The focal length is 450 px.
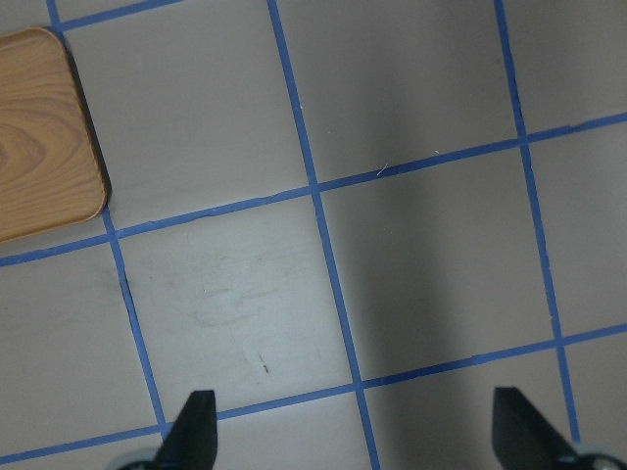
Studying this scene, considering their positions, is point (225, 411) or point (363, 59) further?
point (225, 411)

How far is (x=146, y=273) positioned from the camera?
53.0 cm

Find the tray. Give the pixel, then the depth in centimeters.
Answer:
(39, 137), 51.4 centimeters

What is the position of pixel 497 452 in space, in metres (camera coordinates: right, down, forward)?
(0.057, 0.069, 0.143)

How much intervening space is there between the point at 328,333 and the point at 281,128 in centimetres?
24.3

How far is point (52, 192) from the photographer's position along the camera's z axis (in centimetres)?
52.0

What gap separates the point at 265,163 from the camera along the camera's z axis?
516 mm

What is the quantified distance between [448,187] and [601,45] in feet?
0.748

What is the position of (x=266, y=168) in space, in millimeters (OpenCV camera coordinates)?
(-58, -75, 517)

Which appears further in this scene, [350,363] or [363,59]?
[350,363]

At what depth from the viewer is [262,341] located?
1.758 ft

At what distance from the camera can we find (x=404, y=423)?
0.543 m

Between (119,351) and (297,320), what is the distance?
216 millimetres

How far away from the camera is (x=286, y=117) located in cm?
51.1

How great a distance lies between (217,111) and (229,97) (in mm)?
20

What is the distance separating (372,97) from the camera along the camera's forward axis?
508mm

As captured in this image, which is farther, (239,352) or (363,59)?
(239,352)

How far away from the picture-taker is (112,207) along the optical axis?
0.523 meters
